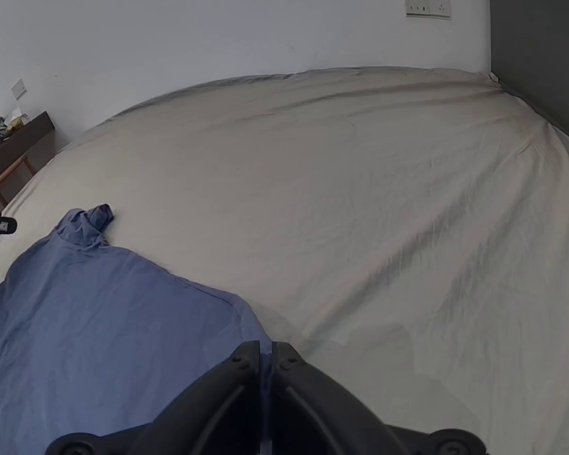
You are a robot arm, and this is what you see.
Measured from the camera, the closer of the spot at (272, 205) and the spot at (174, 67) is the spot at (272, 205).
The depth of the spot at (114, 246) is 34.6cm.
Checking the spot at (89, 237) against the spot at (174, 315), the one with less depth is the spot at (174, 315).
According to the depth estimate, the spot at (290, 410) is 6.9cm from the camera.
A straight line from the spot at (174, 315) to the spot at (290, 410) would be 21.3cm long.
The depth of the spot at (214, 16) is 76.0cm.
